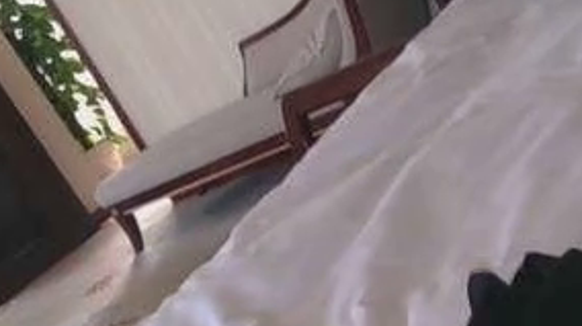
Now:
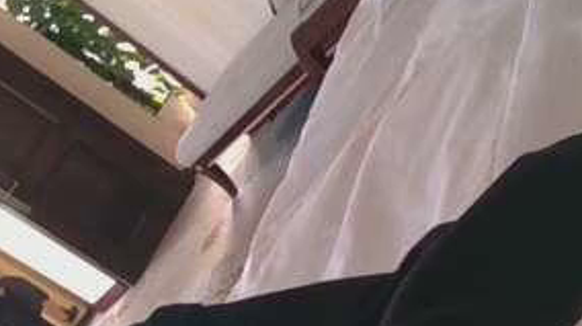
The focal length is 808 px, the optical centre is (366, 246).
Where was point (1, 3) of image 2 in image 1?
out of view
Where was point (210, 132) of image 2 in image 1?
[141, 180]
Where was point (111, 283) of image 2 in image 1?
out of view
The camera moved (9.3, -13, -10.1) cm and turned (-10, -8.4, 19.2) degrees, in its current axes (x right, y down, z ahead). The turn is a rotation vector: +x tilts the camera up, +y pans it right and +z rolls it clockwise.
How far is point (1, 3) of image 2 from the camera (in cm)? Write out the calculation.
In image 1: out of view, so can't triangulate
Depth ≈ 512.6 cm
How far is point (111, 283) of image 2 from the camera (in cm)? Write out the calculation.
In image 1: out of view, so can't triangulate
Depth ≈ 492.1 cm
